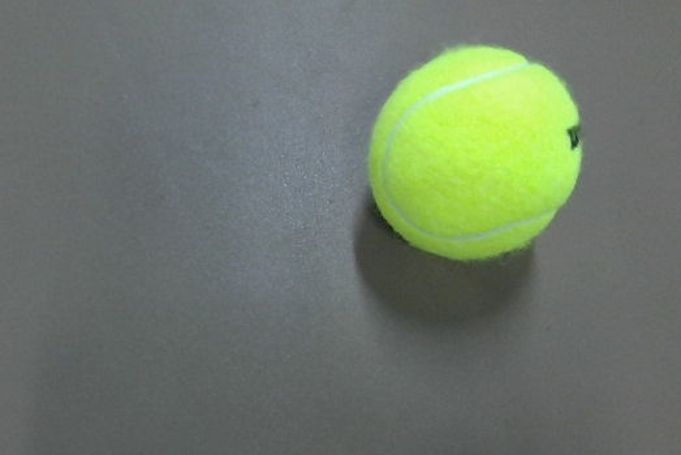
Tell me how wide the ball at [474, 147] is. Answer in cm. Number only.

6.5

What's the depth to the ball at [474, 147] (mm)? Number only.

176

